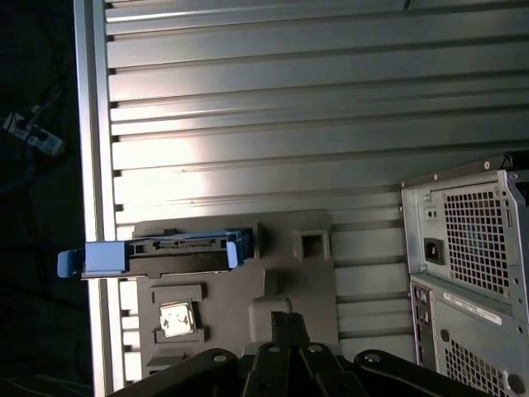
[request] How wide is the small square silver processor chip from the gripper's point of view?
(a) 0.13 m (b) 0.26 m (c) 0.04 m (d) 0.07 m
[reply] (c) 0.04 m
